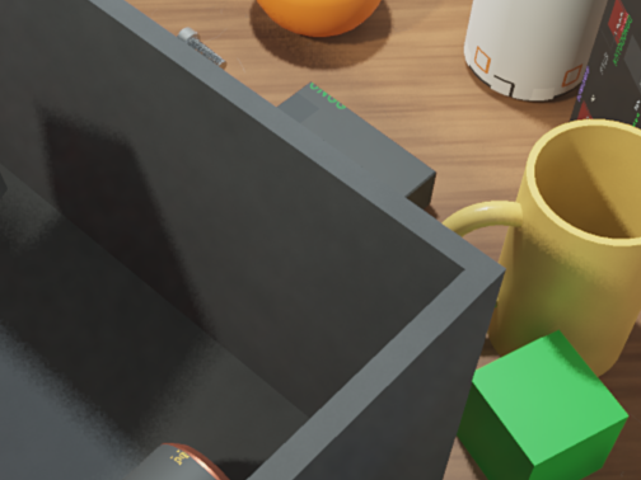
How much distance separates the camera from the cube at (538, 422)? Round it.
20 in
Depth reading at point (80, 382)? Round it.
22 in
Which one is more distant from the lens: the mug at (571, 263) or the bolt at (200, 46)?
the bolt
